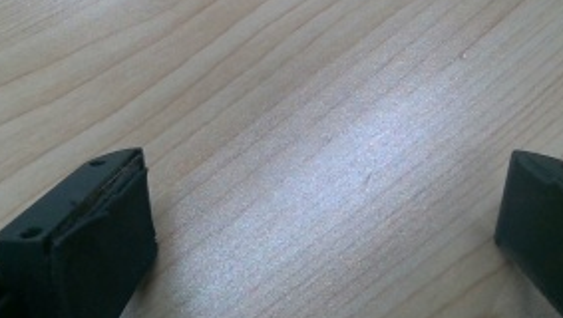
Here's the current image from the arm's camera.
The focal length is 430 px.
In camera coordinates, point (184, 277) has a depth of 97 millimeters.
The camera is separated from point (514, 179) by 85 millimeters.
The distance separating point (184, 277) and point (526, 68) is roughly 111 millimeters.
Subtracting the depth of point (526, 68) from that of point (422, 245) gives -24 millimeters.
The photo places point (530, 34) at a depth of 130 millimeters.
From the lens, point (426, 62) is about 125 millimeters away.
